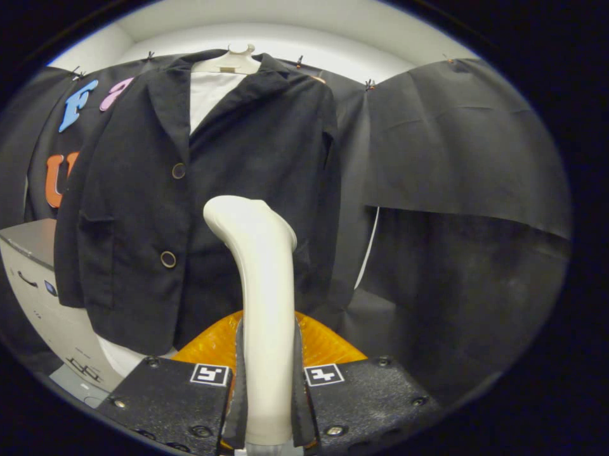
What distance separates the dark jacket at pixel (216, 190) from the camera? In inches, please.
9.4 in
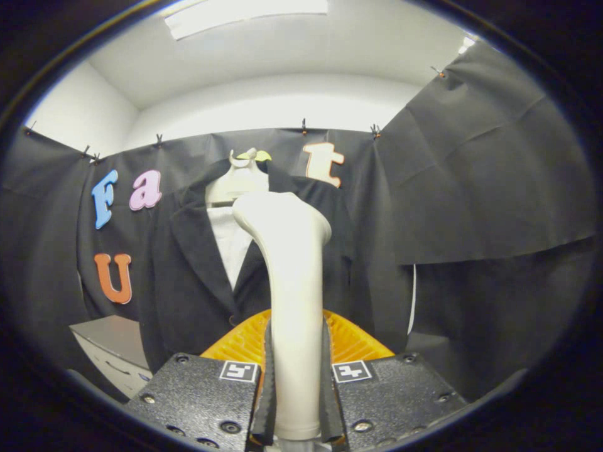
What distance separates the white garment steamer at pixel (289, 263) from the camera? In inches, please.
4.8 in
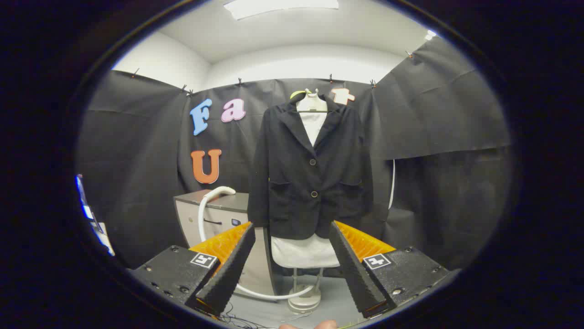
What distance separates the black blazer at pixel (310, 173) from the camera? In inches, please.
21.0 in
